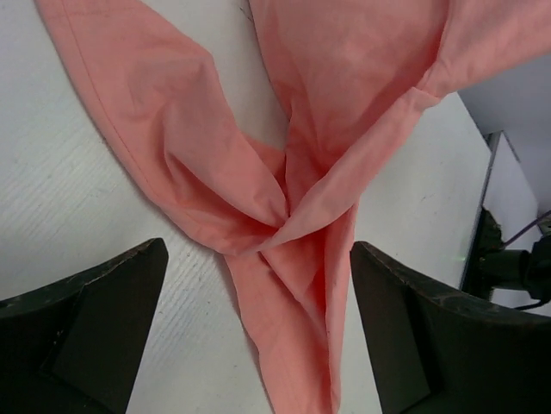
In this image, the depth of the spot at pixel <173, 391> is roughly 24 centimeters.
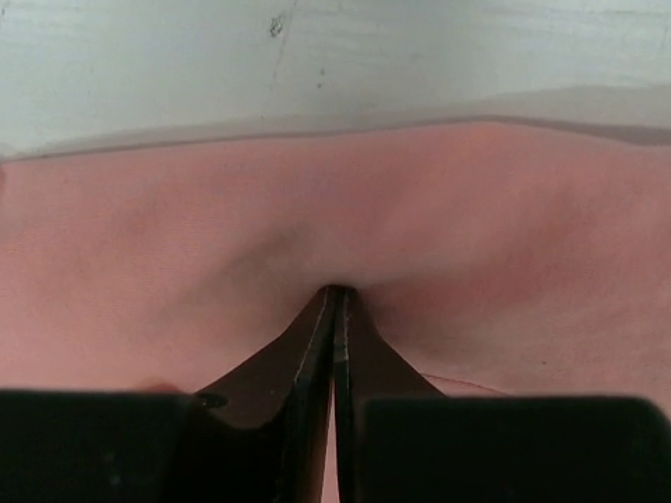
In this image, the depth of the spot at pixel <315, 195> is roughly 13 centimeters.
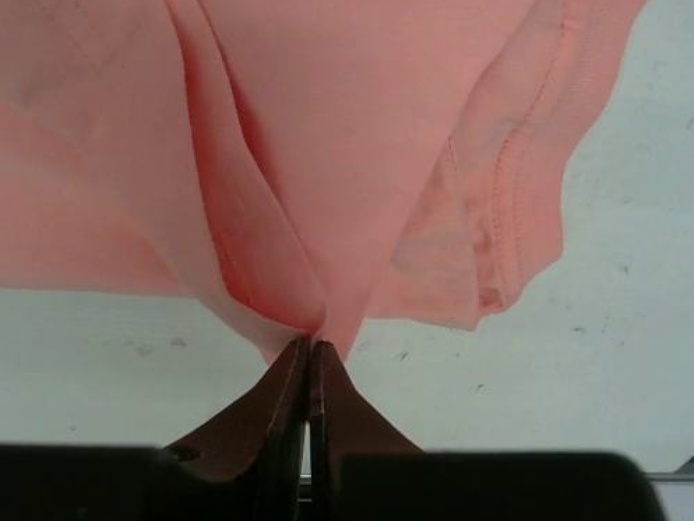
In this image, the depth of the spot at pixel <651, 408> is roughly 31 centimeters.
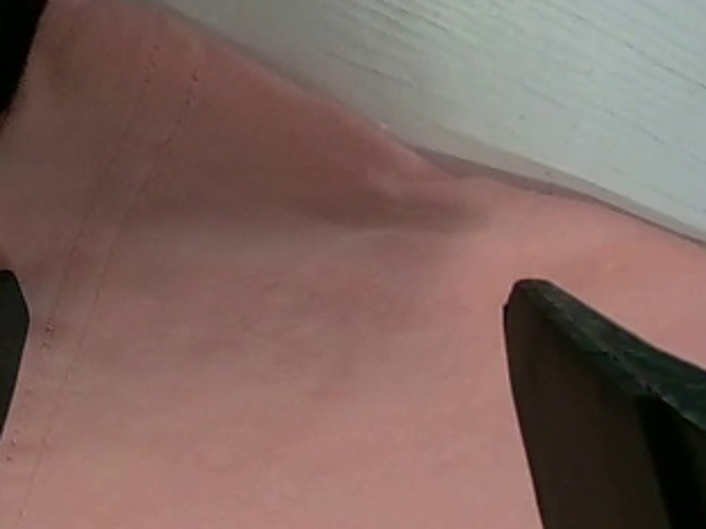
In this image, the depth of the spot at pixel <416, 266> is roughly 17 centimeters.
